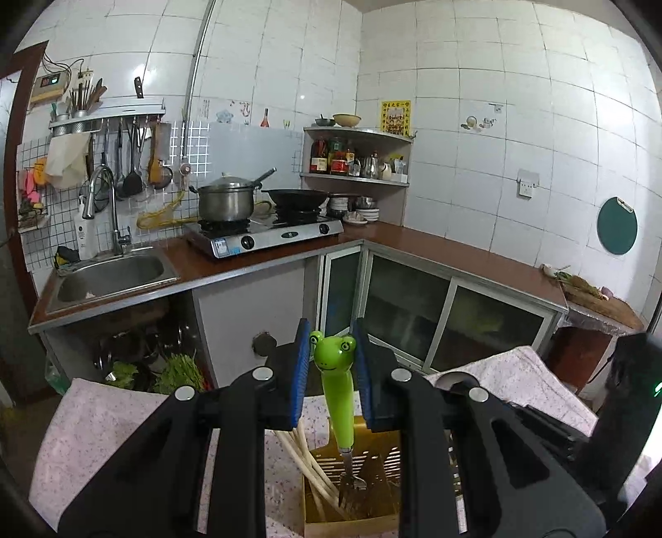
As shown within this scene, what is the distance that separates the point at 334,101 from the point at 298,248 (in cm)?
131.1

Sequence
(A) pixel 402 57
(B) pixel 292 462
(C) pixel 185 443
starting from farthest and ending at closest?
1. (A) pixel 402 57
2. (B) pixel 292 462
3. (C) pixel 185 443

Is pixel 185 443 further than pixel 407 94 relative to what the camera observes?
No

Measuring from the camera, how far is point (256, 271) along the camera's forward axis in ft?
3.188

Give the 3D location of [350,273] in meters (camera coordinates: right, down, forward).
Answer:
(0.105, 0.053, 1.389)

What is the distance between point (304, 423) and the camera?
331 mm

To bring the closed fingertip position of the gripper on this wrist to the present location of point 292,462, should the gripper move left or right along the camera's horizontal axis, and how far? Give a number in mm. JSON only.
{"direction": "left", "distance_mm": 51}

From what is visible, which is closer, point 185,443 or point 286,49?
point 185,443

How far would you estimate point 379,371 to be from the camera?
79mm

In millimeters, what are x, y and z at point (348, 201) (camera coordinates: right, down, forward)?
(131, -457, 1826)

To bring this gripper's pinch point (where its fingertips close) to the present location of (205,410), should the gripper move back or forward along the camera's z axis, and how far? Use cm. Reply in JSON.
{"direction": "back", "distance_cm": 7.0}

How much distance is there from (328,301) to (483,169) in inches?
49.13

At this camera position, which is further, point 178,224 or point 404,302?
point 404,302

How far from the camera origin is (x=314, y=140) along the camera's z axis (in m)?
1.607

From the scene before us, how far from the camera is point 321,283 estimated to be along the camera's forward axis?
3.987 ft

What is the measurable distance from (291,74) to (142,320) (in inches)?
62.98

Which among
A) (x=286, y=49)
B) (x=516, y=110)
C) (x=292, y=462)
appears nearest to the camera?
(x=292, y=462)

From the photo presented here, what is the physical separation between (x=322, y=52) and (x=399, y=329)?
6.439 ft

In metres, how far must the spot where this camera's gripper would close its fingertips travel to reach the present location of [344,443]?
0.083

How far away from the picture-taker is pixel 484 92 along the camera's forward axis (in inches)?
45.06

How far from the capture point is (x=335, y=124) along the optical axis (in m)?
1.505

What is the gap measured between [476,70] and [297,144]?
4.452 feet

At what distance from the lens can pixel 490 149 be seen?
4.095ft

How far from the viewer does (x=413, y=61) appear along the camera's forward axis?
4.532 ft

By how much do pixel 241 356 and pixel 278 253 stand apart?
1.625 ft

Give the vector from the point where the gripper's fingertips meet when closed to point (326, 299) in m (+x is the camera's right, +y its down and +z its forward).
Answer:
(-0.022, 0.141, 1.151)

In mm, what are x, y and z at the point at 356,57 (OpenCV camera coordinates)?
(215, -1740, 1630)
